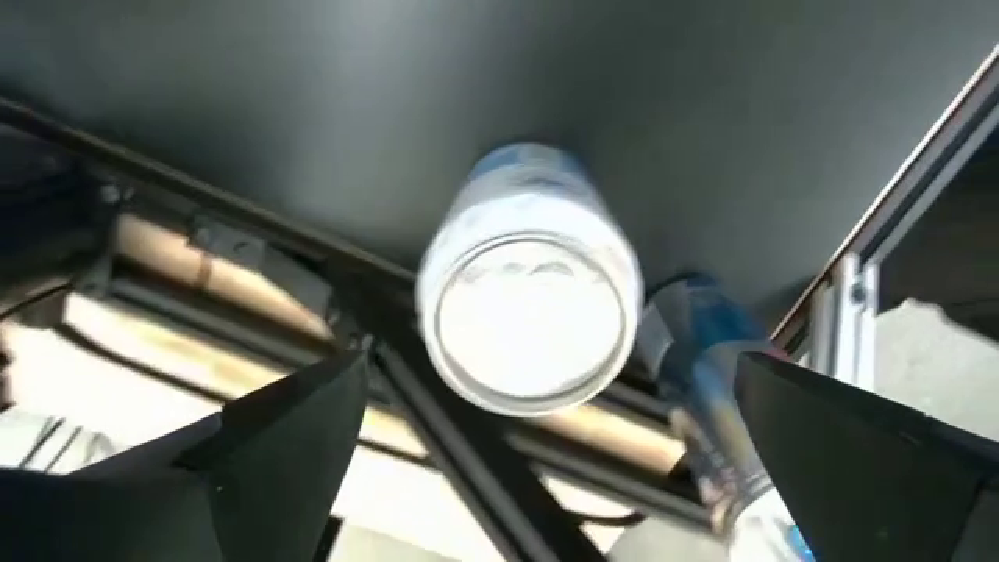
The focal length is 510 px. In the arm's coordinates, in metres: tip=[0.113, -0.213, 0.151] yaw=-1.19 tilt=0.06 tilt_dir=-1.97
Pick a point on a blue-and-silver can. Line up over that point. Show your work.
Blue-and-silver can: pixel (528, 305)
Spot straight below the gripper: (532, 291)
Gap right in the picture ≈ -0.002 m
Gap up in the picture ≈ -0.005 m
Picture right, in the arm's axes = (cos(yaw), sin(yaw)) = (cos(-1.19), sin(-1.19)) = (0.372, -0.928)
Picture up, in the arm's axes = (-sin(yaw), cos(yaw)) = (0.928, 0.372)
Move = gap right · picture right + gap up · picture up = -0.002 · (0.372, -0.928) + (-0.005) · (0.928, 0.372) = (-0.005, 0.000) m
New position = tip + move = (0.113, -0.213) + (-0.005, 0.000) = (0.108, -0.213) m
Length of the move = √((-0.005)² + 0.000²) = 0.005 m
Lined up to begin with (within 0.02 m)? 0.005 < 0.02, so yes
